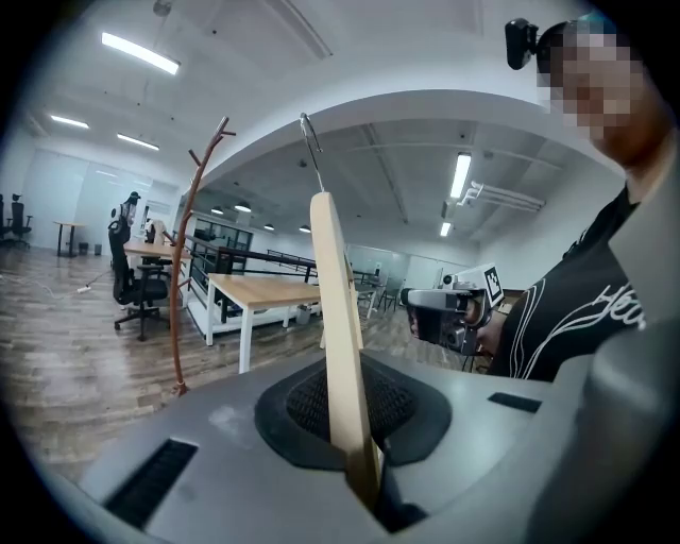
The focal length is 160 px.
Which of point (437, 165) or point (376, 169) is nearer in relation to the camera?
point (437, 165)

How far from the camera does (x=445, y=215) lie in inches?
122.55

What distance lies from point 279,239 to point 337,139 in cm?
444.8

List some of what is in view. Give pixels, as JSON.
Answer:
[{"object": "hanger", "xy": [334, 318]}]

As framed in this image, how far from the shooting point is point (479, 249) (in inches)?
174.58

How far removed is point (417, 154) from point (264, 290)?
10.417 ft

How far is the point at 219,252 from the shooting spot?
1.44 meters

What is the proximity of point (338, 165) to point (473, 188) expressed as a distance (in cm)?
271.5

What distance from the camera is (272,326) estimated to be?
2.13 meters

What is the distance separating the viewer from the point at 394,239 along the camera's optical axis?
18.784 feet

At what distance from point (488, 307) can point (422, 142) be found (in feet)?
9.72

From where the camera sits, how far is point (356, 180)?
3.71 meters

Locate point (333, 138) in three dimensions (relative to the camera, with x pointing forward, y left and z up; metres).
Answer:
(2.412, 0.153, 2.402)

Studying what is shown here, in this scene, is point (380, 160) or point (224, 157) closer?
point (224, 157)

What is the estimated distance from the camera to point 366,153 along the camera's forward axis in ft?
8.71

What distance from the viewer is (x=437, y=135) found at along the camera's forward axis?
5.745 feet

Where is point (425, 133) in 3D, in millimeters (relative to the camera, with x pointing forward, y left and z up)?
(1795, -1255, 2070)

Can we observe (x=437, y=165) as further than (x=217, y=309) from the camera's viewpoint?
Yes
